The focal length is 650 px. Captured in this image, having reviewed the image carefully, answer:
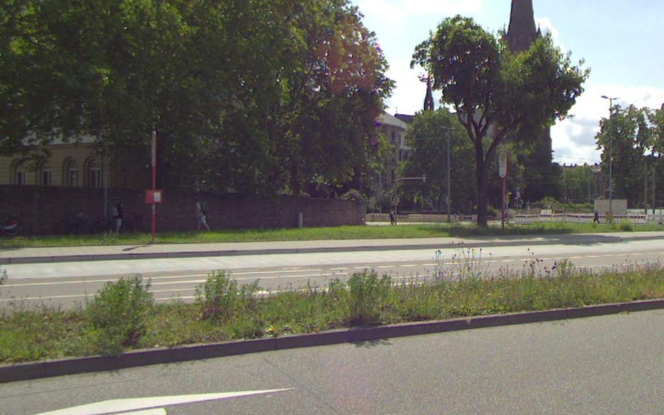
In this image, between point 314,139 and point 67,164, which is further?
point 67,164

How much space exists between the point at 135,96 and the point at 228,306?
24.1m

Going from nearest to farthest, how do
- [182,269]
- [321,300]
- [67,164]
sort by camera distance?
[321,300], [182,269], [67,164]

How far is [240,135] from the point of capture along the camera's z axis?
130 feet

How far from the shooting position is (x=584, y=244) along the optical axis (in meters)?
23.5

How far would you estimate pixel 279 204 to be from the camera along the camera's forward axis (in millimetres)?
46998

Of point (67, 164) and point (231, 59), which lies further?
point (67, 164)

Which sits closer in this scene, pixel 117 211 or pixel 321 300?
pixel 321 300

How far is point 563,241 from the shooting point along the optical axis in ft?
80.3

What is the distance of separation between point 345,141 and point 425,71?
1872 cm

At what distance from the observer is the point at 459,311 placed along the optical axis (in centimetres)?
761

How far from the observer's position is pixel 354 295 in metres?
7.11

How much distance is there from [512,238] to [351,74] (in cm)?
2402

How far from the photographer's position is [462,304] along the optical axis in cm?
793

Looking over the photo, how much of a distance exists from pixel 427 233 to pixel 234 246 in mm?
8686

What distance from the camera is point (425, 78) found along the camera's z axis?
34.8 meters

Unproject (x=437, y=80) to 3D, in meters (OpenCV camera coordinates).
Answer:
(5.55, -6.38, 33.65)

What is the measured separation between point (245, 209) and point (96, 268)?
28.1m

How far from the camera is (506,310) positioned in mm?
7810

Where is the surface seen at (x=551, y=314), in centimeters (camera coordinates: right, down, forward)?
(275, 129, 800)

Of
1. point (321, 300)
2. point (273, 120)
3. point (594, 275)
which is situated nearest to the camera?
point (321, 300)

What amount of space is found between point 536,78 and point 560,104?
1.76 meters

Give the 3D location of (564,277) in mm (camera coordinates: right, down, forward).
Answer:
(3441, 985, 9423)
